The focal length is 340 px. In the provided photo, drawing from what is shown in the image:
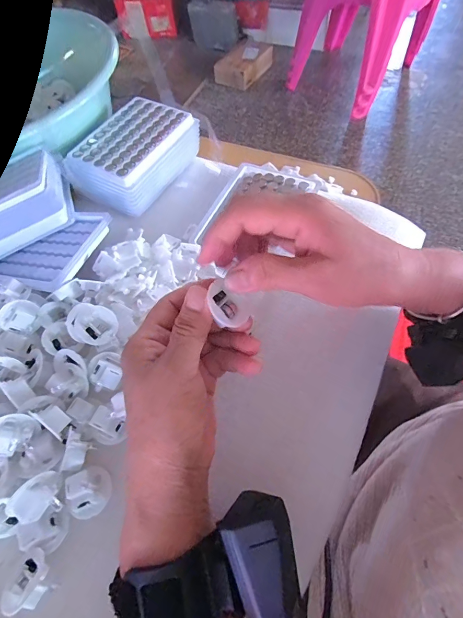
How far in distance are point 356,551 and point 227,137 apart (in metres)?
1.66

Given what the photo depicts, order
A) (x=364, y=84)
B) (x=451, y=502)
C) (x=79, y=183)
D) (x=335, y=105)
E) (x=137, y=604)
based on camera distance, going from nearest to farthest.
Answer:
(x=137, y=604) < (x=451, y=502) < (x=79, y=183) < (x=364, y=84) < (x=335, y=105)

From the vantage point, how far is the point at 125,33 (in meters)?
2.14

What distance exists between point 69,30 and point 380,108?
1555mm

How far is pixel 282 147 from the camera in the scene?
154.1 centimetres

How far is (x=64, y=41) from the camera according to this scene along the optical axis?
450 millimetres

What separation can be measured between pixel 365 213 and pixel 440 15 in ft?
7.82

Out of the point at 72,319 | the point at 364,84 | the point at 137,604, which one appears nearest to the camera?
the point at 137,604

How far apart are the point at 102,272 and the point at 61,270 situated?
3.5 cm

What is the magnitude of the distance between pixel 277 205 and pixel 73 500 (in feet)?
0.78

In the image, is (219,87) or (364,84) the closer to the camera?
(364,84)

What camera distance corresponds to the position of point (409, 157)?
4.662 feet

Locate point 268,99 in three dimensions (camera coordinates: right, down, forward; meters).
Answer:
(0.190, -1.065, 1.718)

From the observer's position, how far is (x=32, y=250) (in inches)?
13.42

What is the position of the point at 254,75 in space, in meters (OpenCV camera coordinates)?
(0.116, -1.196, 1.727)

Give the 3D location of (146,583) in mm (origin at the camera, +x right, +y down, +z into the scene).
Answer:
(-42, 134, 165)

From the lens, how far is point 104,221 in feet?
1.10

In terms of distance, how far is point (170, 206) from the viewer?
1.208 feet

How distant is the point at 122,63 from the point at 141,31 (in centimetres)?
40.9

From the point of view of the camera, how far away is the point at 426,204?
129.4cm

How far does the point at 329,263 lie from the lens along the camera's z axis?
193 millimetres

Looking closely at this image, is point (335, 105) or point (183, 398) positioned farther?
point (335, 105)
